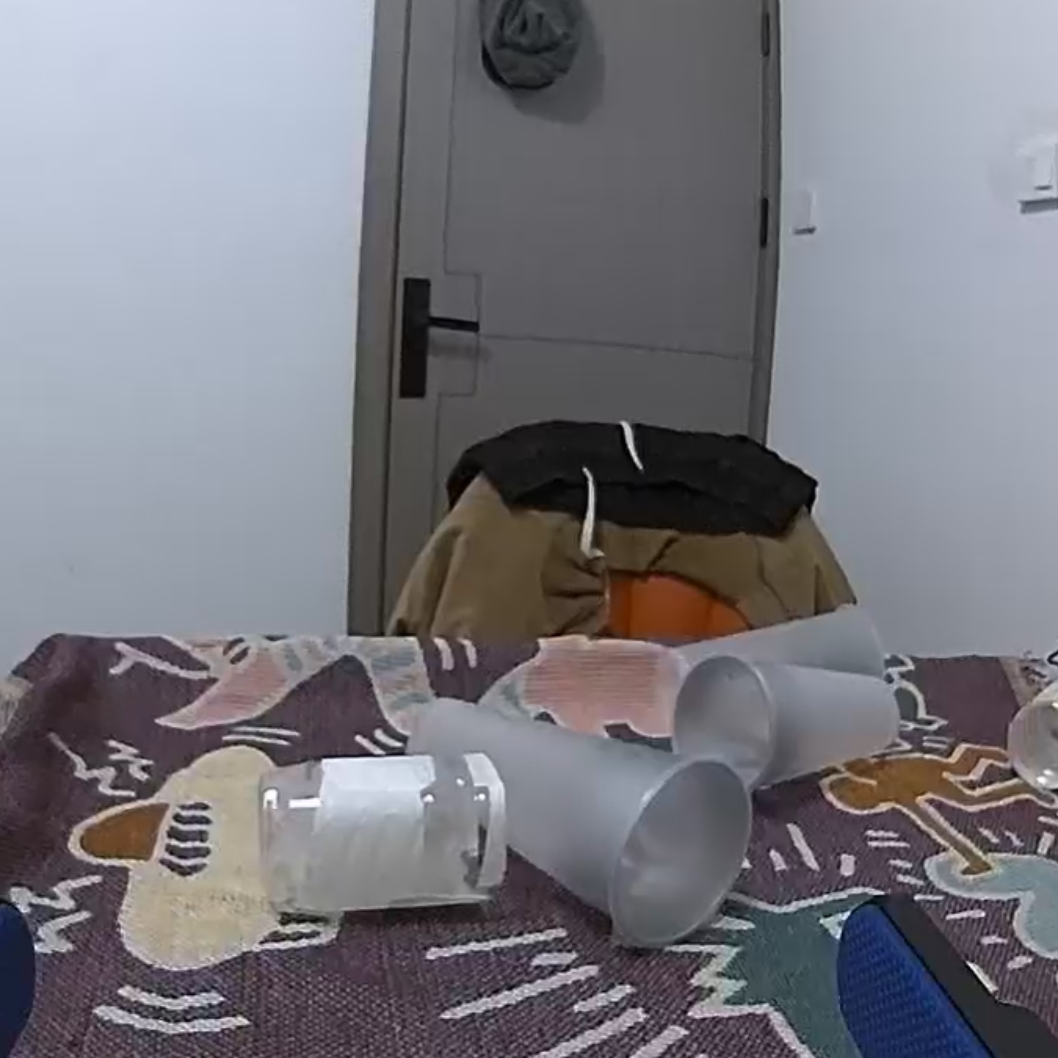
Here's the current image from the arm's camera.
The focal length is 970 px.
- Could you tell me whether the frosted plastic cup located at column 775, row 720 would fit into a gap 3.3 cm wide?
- No.
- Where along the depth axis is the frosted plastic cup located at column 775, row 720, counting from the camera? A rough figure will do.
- About 50 cm from the camera.
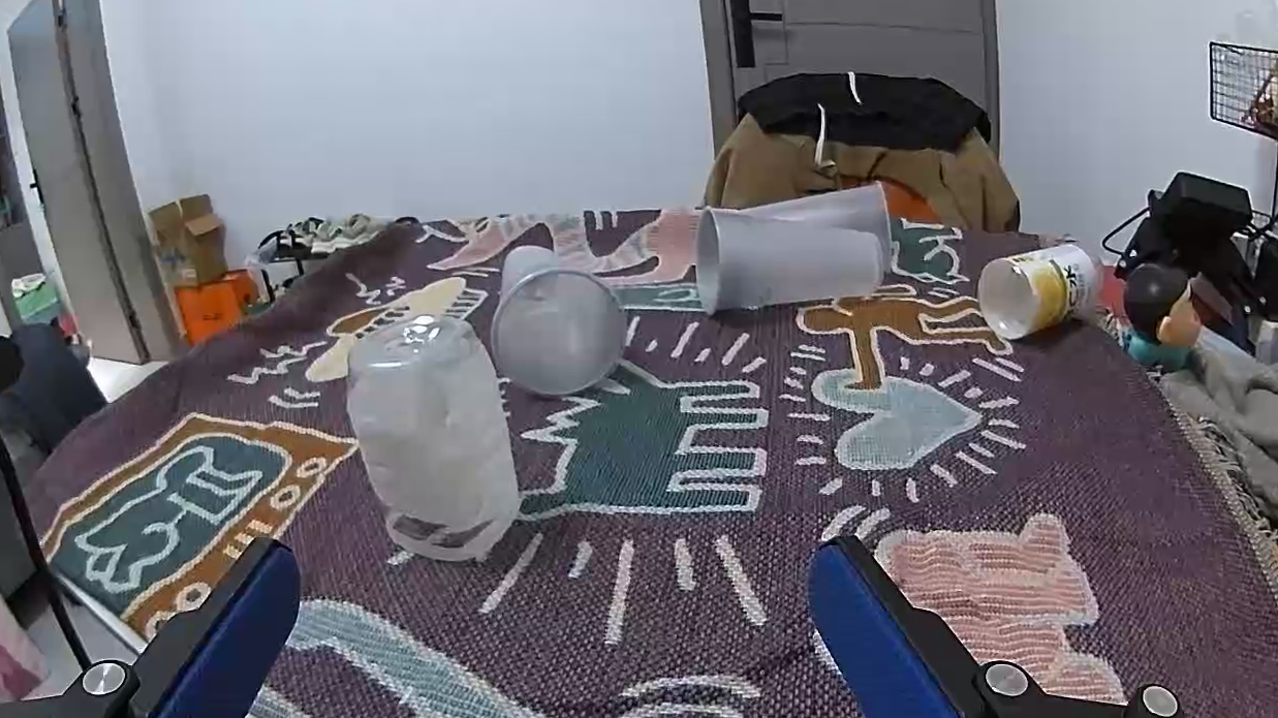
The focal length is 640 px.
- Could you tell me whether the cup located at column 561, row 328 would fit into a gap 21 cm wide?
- Yes.
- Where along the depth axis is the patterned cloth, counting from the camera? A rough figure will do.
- About 23 cm from the camera.
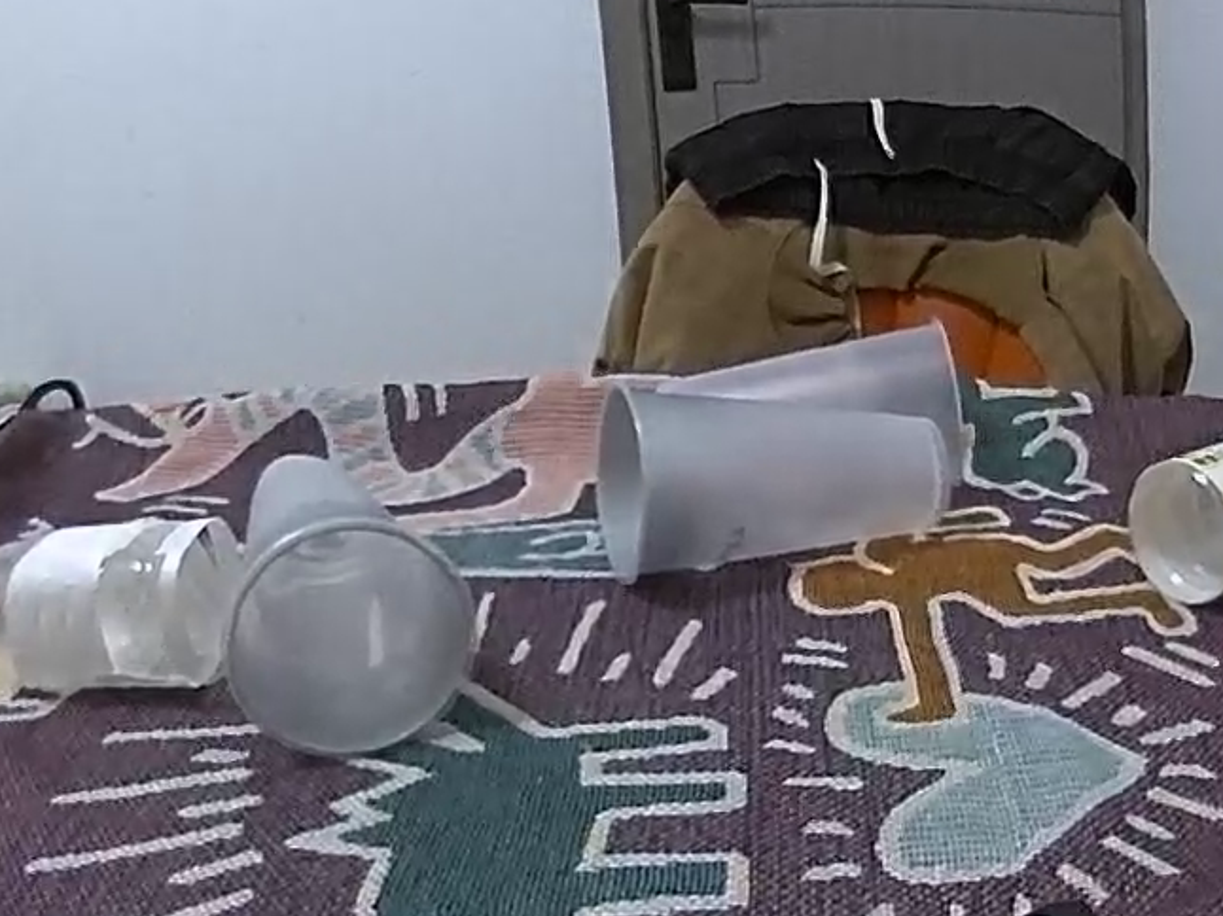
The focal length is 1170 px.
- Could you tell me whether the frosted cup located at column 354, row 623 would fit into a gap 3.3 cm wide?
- No.
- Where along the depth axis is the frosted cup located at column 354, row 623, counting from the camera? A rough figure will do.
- About 39 cm from the camera.
